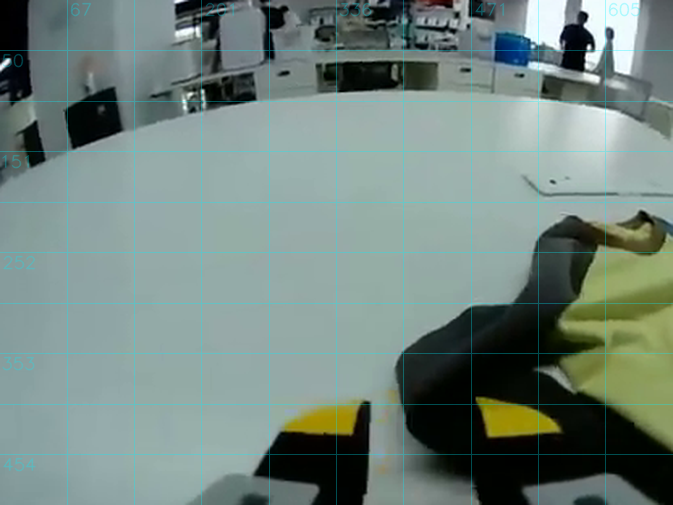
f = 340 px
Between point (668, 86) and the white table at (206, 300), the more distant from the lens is point (668, 86).
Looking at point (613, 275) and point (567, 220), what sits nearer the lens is point (613, 275).
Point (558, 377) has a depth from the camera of 15 centimeters.
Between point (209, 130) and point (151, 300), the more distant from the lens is point (209, 130).
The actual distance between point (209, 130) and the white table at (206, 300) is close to 53 centimeters.
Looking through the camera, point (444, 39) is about 480 centimeters away.
